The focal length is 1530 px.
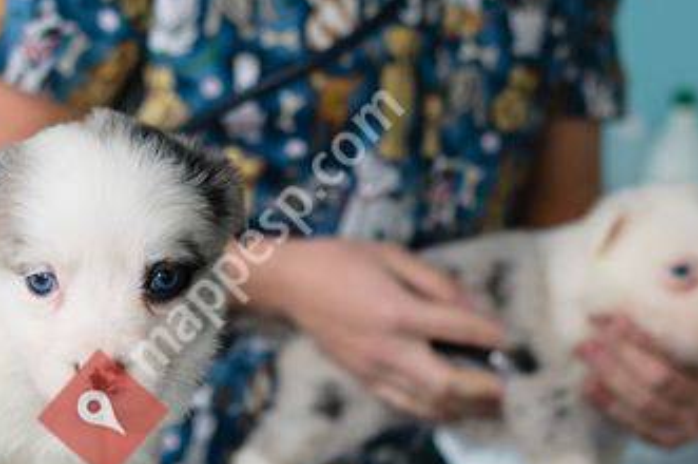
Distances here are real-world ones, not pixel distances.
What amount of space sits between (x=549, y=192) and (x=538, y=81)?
21 centimetres

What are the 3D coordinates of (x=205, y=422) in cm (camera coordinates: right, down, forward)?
(-14, 18, 144)

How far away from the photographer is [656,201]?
5.10 ft

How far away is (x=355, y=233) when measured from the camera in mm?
1432

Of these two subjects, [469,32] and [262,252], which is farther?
[469,32]

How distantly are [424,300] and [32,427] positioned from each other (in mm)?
630

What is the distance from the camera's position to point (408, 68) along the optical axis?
1.41m

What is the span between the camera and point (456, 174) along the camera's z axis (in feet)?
4.95

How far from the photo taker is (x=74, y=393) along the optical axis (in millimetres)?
701

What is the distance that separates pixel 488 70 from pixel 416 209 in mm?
149

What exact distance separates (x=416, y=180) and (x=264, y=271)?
185mm

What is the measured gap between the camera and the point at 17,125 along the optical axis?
121 centimetres

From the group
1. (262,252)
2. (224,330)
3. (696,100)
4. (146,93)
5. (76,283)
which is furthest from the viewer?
(696,100)

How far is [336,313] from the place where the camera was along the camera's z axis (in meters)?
1.38

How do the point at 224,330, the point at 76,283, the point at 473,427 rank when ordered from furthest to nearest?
the point at 473,427 → the point at 224,330 → the point at 76,283

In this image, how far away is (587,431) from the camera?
5.14 ft

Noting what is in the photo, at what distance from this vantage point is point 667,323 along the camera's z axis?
59.7 inches

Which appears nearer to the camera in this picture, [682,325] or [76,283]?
[76,283]

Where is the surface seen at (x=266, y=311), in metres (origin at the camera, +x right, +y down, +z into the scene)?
(-0.08, 0.07, 1.44)

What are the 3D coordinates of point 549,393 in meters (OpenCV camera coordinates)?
(0.20, 0.16, 1.55)

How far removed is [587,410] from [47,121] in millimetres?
644

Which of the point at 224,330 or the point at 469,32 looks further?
the point at 469,32

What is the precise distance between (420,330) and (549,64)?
36 centimetres
